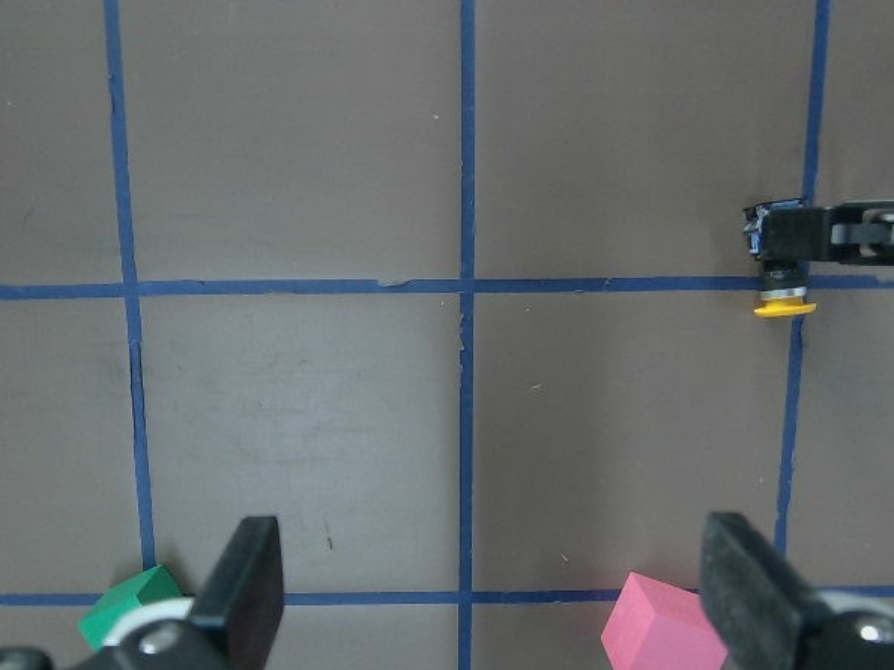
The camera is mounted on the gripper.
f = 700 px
in the cam frame, jaws up or down toward the pink cube at pixel (666, 652)
Answer in a sentence. -> Seen from the hand camera, aiming at the pink cube at pixel (666, 652) calls for a shift down.
Please report the left/right offset of the green cube at pixel (149, 586) from the gripper. Answer in a sentence. -> To line the gripper up with the green cube at pixel (149, 586), it needs to move 22.6 cm to the left.
Must the jaws be moved left so they line up with the pink cube at pixel (666, 652)? -> Nope.
By how much should the gripper move forward to bring its tips level with the pink cube at pixel (666, 652)? Answer in a sentence. -> The remaining forward travel before the fingers are even with the pink cube at pixel (666, 652) is 27.7 cm.
